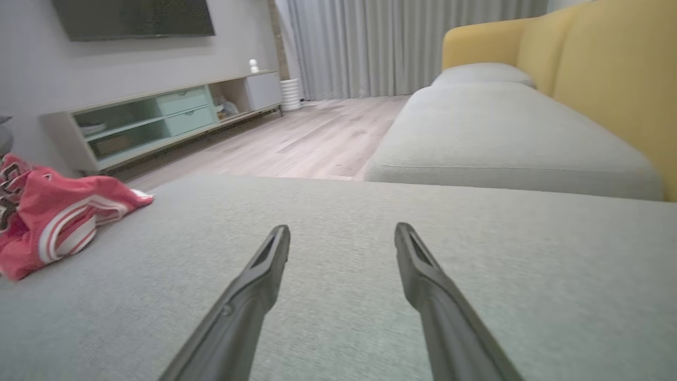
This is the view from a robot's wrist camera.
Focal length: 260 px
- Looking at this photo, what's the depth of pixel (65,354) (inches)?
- Somewhere near 8.2 in.
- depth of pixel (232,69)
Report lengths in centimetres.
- I'd estimate 276.3 cm.
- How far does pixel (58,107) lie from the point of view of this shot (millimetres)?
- 1564 mm from the camera.
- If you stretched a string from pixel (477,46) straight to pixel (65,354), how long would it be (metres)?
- Straight line: 2.929 m.
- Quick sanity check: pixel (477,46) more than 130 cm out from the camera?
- Yes
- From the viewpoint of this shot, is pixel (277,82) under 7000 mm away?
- Yes
